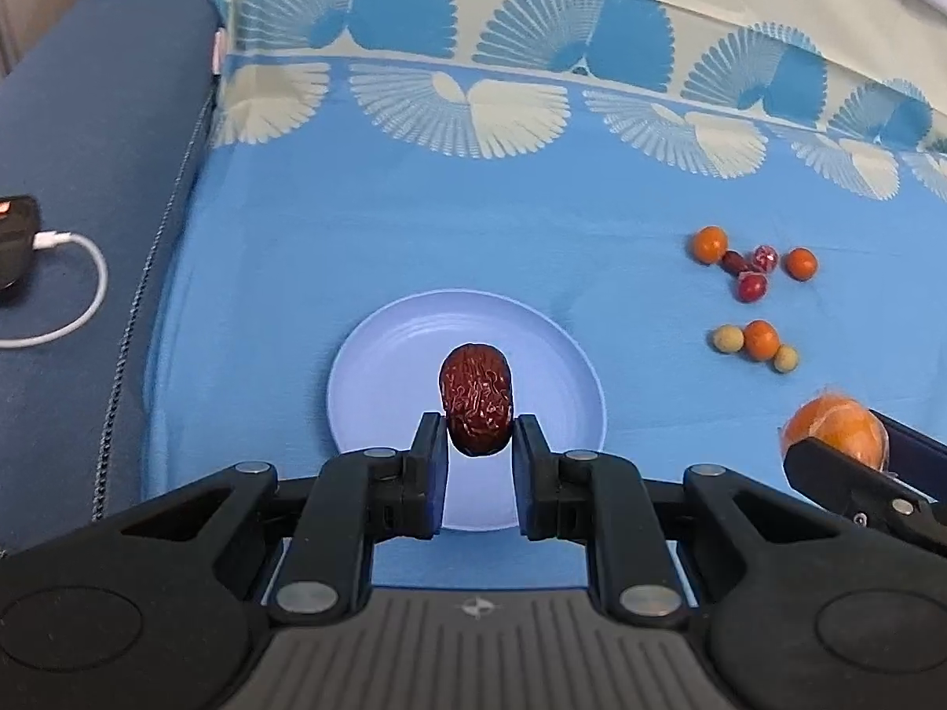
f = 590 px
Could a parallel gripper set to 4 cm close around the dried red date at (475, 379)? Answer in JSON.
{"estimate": true}
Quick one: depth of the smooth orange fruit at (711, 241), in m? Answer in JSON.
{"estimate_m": 0.574}
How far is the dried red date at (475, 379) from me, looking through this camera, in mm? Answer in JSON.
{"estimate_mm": 157}
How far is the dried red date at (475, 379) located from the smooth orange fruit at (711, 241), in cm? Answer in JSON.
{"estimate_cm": 48.6}
